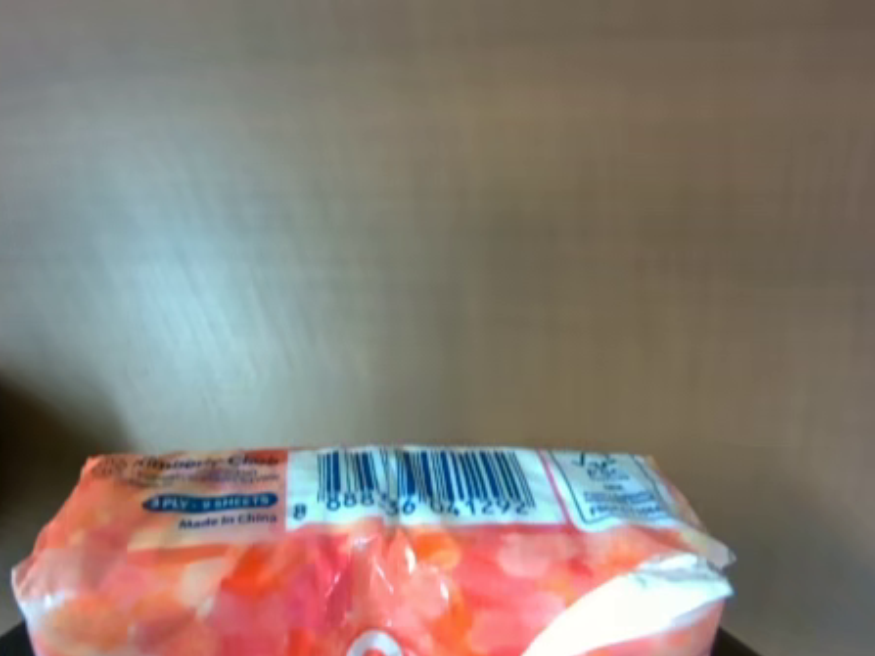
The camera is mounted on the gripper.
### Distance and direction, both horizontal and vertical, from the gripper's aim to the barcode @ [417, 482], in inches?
0.2 to the right / 1.2 up

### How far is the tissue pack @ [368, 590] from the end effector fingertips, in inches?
1.5

